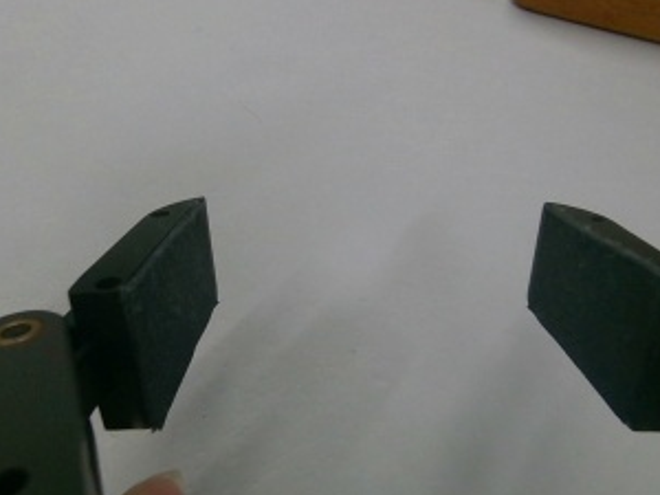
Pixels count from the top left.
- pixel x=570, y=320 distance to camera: 9.0 centimetres
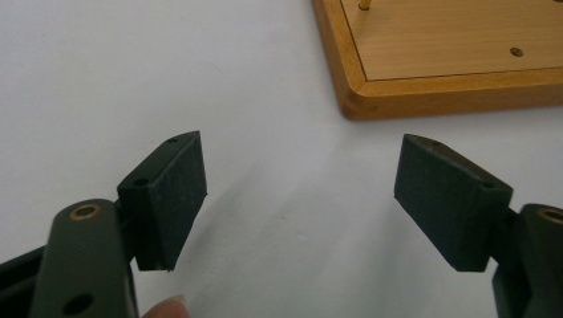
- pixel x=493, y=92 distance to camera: 13.6 centimetres
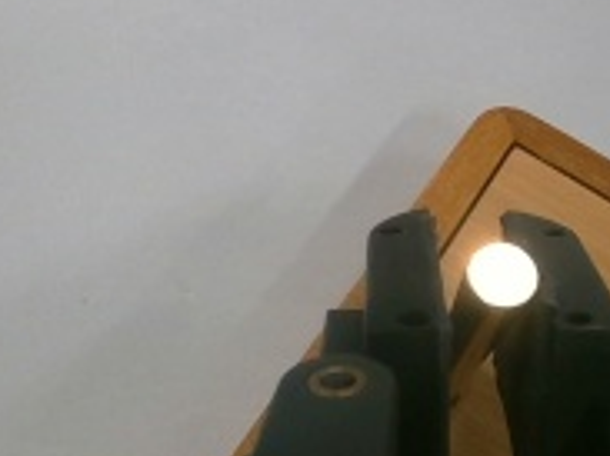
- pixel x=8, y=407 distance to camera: 11.4 centimetres
